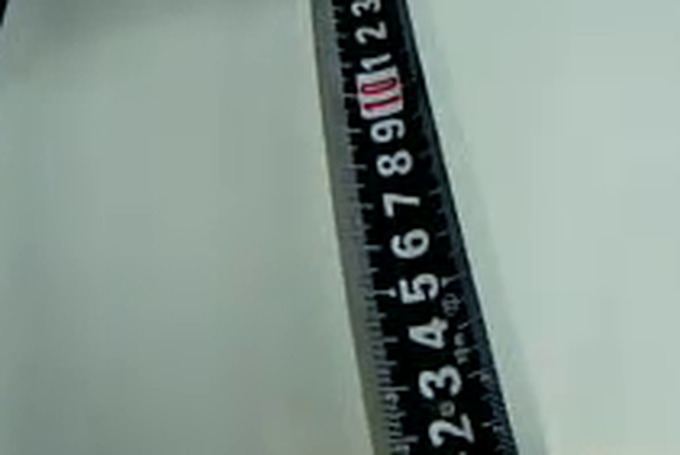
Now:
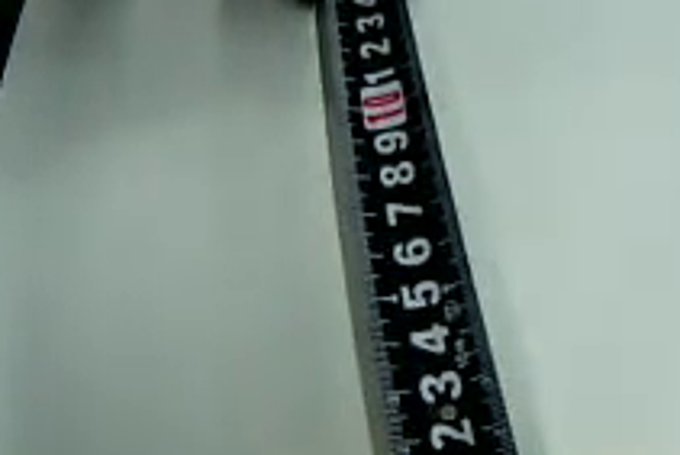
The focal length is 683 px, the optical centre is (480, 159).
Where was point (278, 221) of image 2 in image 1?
[273, 113]
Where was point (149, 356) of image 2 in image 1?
[146, 241]
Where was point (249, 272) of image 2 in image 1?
[244, 160]
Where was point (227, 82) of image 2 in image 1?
out of view
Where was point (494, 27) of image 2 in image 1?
out of view
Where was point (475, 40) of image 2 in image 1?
out of view
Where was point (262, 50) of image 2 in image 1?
out of view
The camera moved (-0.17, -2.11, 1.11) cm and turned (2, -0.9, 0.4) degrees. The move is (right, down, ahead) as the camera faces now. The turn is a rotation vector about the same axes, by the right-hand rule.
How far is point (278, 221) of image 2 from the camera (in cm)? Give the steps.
Same point in image 1: (273, 113)
Lens distortion: too large to triangulate
Estimated depth: about 16.6 cm
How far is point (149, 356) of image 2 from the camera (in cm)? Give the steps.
Same point in image 1: (146, 241)
Lens distortion: too large to triangulate
Estimated depth: about 14.8 cm
